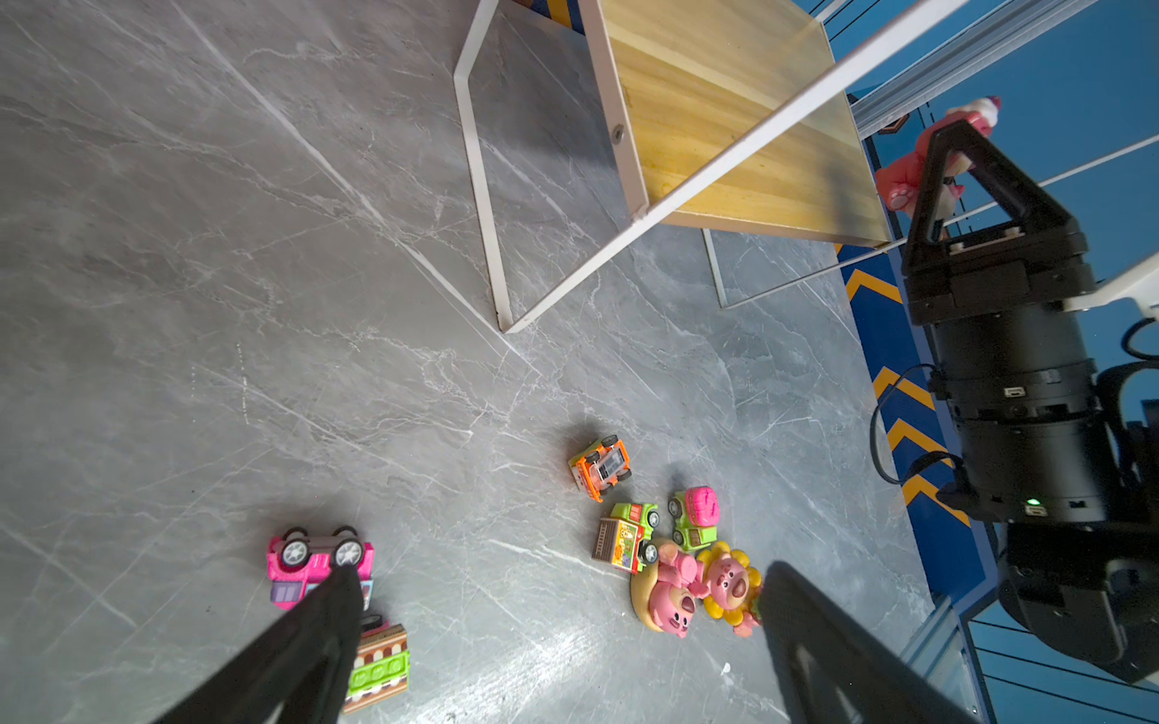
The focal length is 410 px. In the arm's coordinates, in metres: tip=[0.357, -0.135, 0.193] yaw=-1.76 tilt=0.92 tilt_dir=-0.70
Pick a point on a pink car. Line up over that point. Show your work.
Pink car: pixel (299, 556)
Going straight down, the gripper lands at: (396, 531)
Error right in the image: about -0.048 m
Error up in the image: about -0.006 m
Image right, in the arm's axes = (cos(yaw), sin(yaw)) = (cos(-1.76), sin(-1.76)) = (-0.188, -0.982)
Image up, in the arm's axes = (-sin(yaw), cos(yaw)) = (0.982, -0.188)
Move = error right * image right + error up * image up = -0.048 * (-0.188, -0.982) + (-0.006) * (0.982, -0.188) = (0.003, 0.048) m
Goal = tip + move = (0.357, -0.135) + (0.003, 0.048) = (0.360, -0.087) m
Distance to move = sqrt(0.003^2 + 0.048^2) = 0.048 m
Lined up before moving (within 0.02 m)? 0.048 >= 0.02, so no
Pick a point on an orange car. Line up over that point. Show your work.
Orange car: pixel (601, 463)
Going straight down, the gripper lands at: (396, 531)
Error right in the image: about 0.130 m
Error up in the image: about 0.037 m
Image right, in the arm's axes = (cos(yaw), sin(yaw)) = (cos(-1.76), sin(-1.76)) = (-0.188, -0.982)
Image up, in the arm's axes = (-sin(yaw), cos(yaw)) = (0.982, -0.188)
Move = error right * image right + error up * image up = 0.130 * (-0.188, -0.982) + 0.037 * (0.982, -0.188) = (0.012, -0.135) m
Goal = tip + move = (0.357, -0.135) + (0.012, -0.135) = (0.369, -0.270) m
Distance to move = sqrt(0.012^2 + (-0.135)^2) = 0.136 m
Lined up before moving (within 0.02 m)? 0.136 >= 0.02, so no
